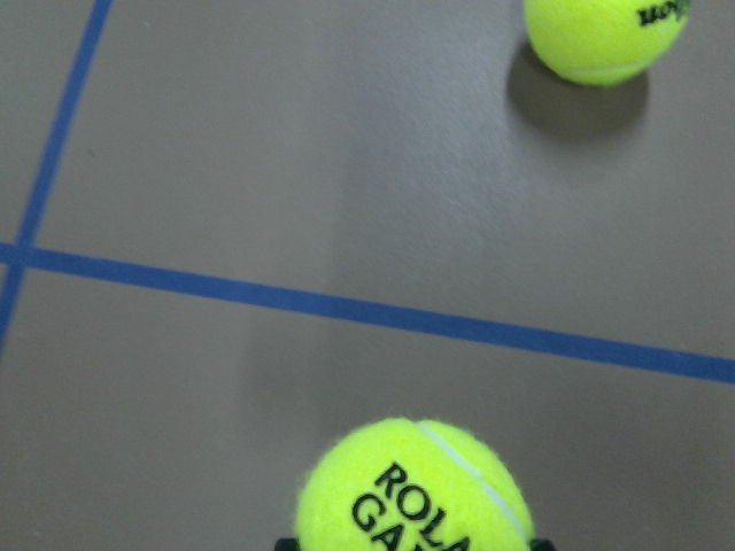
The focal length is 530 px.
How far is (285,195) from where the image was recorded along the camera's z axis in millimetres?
262

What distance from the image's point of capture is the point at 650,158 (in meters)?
0.26

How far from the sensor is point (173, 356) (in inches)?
9.68

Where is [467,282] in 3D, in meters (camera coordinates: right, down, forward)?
(0.047, 0.004, 0.246)

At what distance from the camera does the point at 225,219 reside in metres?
0.26

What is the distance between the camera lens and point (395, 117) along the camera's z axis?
0.27 meters

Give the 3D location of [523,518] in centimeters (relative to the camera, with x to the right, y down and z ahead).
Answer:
(4.0, 6.3, 13.6)

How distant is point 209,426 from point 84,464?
0.192 feet

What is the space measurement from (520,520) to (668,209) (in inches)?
7.05

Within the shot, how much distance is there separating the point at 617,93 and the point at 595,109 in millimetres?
14

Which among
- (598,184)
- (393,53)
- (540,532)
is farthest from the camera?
(393,53)

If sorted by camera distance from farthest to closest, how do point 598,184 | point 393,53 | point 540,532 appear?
point 393,53
point 598,184
point 540,532

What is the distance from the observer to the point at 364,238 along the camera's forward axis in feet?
0.83

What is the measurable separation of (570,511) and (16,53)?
36.4 cm

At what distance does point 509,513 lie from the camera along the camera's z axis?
5.26 inches

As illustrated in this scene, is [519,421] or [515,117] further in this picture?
[515,117]

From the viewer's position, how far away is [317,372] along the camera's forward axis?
9.46 inches

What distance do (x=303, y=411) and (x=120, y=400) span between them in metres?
0.09

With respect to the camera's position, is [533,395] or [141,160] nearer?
[533,395]

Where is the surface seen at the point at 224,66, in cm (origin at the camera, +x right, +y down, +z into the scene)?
(-7.6, -11.1, 28.2)

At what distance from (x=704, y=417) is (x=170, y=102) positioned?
0.29m

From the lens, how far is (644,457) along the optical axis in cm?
22.3

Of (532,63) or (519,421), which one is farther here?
(532,63)
